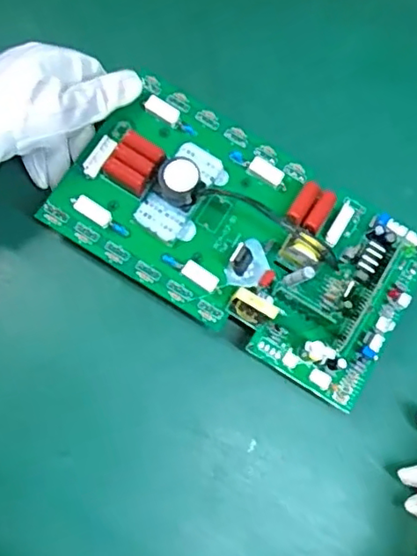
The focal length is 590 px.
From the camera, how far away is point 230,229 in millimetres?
376

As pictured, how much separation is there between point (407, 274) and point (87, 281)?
210 millimetres

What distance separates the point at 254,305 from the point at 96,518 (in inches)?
6.34

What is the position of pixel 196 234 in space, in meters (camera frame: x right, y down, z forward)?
(-0.008, -0.028, 0.373)

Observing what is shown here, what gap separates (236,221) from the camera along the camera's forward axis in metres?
0.376

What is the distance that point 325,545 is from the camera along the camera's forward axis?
0.364 meters

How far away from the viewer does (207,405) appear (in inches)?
14.80

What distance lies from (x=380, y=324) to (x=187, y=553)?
0.606 feet

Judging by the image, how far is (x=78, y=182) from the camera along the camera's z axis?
370 mm

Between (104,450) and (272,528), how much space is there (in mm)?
115

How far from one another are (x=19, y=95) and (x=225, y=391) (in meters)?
0.218

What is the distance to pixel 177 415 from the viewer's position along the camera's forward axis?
372 millimetres

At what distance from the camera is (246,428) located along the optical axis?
37.8 cm

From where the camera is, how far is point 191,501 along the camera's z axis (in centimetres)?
36.7

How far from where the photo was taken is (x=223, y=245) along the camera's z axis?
37.3cm

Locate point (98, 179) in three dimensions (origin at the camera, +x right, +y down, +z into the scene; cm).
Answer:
(-7.0, -6.3, 37.3)

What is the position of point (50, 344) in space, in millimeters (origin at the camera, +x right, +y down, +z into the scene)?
(-102, 43, 380)

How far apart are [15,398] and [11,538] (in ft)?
0.265
